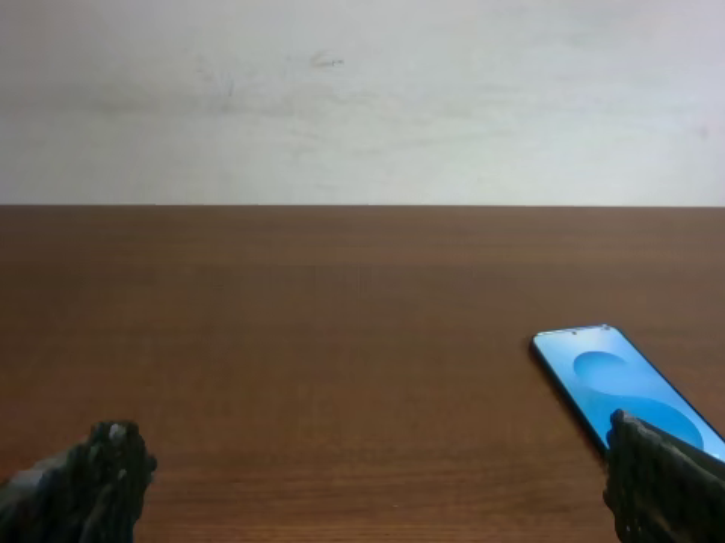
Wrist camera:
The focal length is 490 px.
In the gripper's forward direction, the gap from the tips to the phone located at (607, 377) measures 20.5 cm.
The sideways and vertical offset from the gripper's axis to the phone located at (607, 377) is 15.9 cm to the right and 14.5 cm down.
